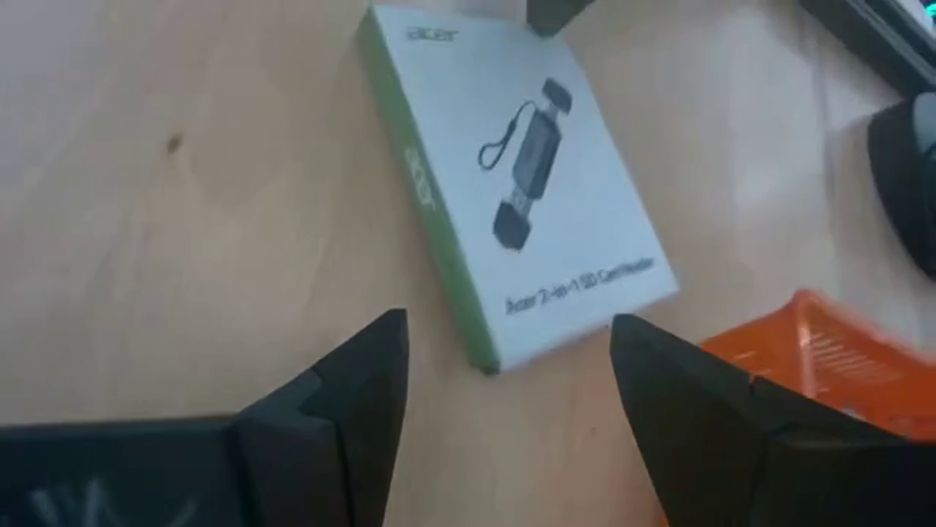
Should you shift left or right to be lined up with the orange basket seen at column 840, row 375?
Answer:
The orange basket seen at column 840, row 375? right.
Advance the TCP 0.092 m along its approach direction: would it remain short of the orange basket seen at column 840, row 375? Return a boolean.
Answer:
False
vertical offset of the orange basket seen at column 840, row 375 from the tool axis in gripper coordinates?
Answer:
Go 0.050 m down.
